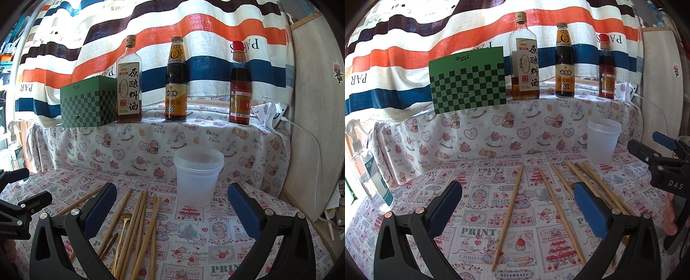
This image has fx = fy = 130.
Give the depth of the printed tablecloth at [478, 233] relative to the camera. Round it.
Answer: I'd say 16 cm.
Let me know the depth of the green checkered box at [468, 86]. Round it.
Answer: It's 25 cm away.
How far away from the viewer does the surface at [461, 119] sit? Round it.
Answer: 30 cm or so.
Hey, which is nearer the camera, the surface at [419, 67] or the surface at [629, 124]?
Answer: It looks like the surface at [419, 67] is nearer.
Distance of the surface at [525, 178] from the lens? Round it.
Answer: Depth: 27 cm.
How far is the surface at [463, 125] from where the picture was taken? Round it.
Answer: It's roughly 31 cm from the lens.
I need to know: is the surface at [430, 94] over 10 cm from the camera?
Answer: Yes.
